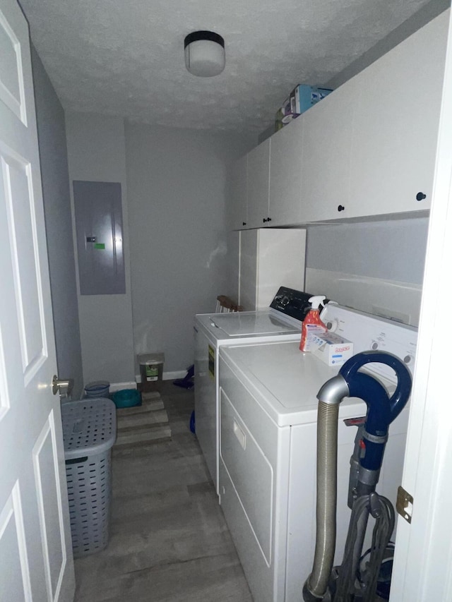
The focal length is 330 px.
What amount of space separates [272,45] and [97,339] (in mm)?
2633

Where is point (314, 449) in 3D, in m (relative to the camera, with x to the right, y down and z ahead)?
(0.30, 0.50, 1.12)

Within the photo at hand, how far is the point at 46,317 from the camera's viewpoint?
1.14 metres

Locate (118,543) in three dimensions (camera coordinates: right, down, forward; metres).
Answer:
(-0.54, 1.21, 1.66)

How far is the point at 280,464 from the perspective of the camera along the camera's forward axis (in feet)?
3.57

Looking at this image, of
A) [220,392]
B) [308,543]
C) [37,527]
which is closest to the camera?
[37,527]

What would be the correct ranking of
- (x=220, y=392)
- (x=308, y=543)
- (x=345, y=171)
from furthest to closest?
(x=220, y=392) > (x=345, y=171) > (x=308, y=543)

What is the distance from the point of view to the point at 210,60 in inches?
68.4

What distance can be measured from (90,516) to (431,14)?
273 cm

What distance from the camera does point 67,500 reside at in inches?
53.0

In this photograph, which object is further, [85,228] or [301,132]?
[85,228]

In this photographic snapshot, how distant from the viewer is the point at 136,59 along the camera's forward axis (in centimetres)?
196

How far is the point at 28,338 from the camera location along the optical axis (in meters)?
0.96

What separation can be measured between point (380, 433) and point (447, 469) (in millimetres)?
397

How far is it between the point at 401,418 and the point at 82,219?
2.82 meters

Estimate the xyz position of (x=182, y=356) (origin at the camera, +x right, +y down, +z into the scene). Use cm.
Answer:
(-46, 58, 354)

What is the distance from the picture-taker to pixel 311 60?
1950 mm

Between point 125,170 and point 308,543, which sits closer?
point 308,543

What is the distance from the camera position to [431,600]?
63 cm

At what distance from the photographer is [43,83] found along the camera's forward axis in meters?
2.06

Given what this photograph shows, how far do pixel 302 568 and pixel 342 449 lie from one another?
439mm

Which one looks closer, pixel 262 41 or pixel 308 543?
pixel 308 543

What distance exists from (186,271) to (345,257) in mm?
1800
